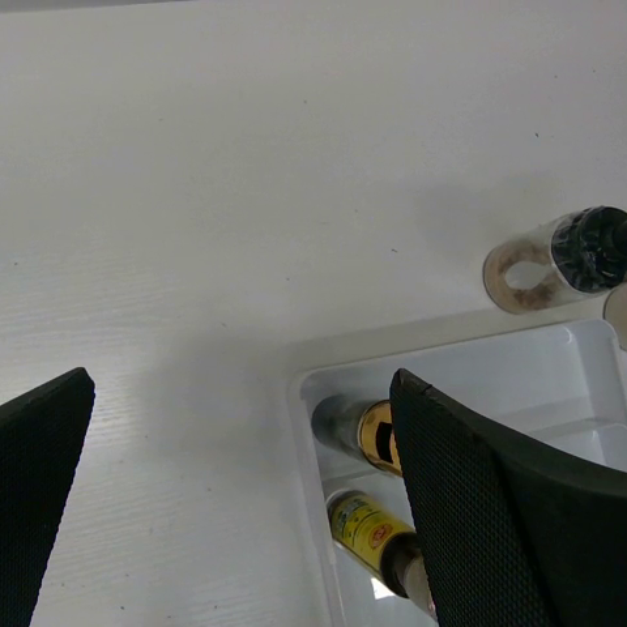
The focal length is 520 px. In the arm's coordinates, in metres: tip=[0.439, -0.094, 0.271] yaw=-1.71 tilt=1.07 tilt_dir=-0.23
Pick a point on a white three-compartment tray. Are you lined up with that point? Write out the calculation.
White three-compartment tray: at (547, 382)
Where the gripper would land if lowered straight down: (199, 398)
Offset right in the image ~ 0.298 m
Offset up in the image ~ 0.018 m
Image right, in the arm's axes = (cos(yaw), sin(yaw)) = (cos(-1.71), sin(-1.71)) = (-0.139, -0.990)
Image up, in the arm's axes = (-sin(yaw), cos(yaw)) = (0.990, -0.139)
Move = offset right * image right + offset up * image up = 0.298 * (-0.139, -0.990) + 0.018 * (0.990, -0.139) = (-0.024, -0.298) m
Target = tip + move = (0.439, -0.094) + (-0.024, -0.298) = (0.415, -0.392) m
Length of the move = sqrt((-0.024)**2 + (-0.298)**2) = 0.299 m
Lined up (within 0.02 m)? 0.299 >= 0.02, so no
